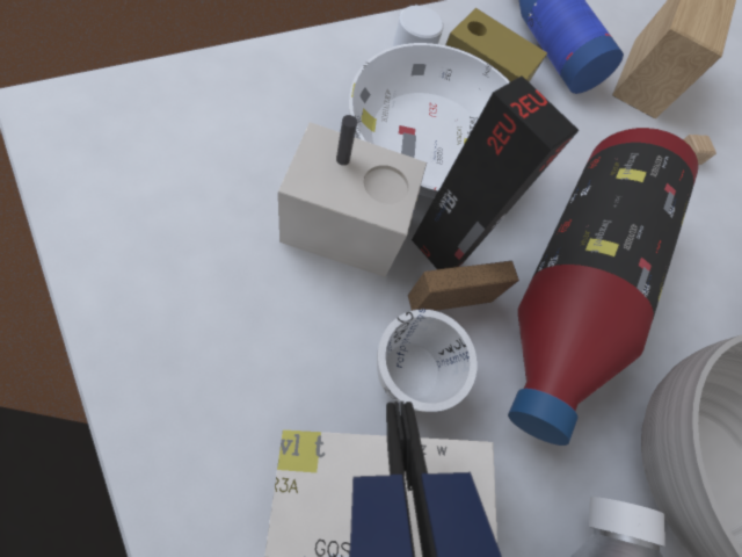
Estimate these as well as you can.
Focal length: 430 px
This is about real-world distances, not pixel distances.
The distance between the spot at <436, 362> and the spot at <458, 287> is 4.5 cm.
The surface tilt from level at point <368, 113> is 40 deg.
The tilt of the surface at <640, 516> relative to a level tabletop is 15 deg.
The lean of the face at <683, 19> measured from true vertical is 89 deg.
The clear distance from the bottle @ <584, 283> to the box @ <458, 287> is 0.8 cm.
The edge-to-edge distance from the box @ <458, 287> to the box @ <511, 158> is 0.8 cm.
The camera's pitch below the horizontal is 65 deg.
